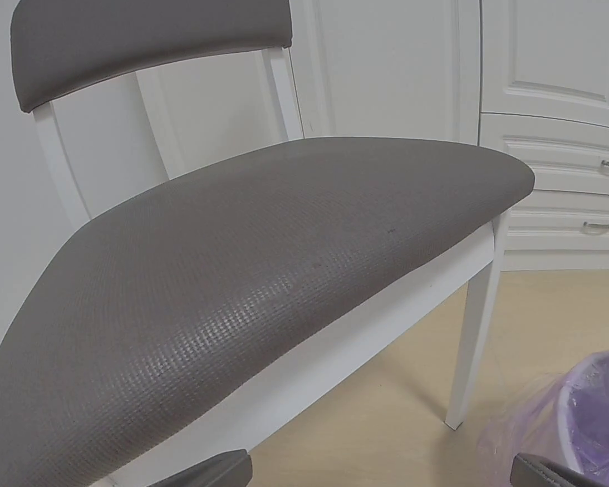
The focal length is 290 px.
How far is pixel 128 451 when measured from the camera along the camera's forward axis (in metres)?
0.065

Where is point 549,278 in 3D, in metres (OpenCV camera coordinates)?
(0.711, 0.066, 0.651)

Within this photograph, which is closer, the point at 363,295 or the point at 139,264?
the point at 363,295

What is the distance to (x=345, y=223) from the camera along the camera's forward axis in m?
0.122

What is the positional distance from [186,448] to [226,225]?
108 millimetres

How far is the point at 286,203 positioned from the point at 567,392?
305 mm

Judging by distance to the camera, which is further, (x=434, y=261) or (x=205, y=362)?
(x=434, y=261)

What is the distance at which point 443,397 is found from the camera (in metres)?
0.439

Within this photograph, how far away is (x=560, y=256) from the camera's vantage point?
2.125ft

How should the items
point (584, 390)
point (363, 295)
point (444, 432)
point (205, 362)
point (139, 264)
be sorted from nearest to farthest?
point (205, 362) → point (363, 295) → point (139, 264) → point (584, 390) → point (444, 432)

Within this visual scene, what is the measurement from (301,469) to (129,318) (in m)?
0.461

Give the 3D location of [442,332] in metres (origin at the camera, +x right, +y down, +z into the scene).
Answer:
(0.314, 0.198, 0.586)

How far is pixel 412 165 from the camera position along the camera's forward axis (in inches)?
7.91

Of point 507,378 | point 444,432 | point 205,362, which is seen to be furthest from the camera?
point 507,378

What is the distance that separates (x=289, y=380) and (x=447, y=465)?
0.406 metres

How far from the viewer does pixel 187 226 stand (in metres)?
0.173

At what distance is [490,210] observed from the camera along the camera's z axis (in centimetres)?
15.2

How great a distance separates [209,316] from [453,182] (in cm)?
14.6

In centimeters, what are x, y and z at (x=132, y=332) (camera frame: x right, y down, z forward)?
(-5.8, 2.6, 8.8)

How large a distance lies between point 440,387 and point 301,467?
30.3 centimetres

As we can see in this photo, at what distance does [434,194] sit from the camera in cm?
14.1

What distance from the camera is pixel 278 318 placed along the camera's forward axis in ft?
0.296

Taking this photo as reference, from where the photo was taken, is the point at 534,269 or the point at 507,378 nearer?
the point at 507,378
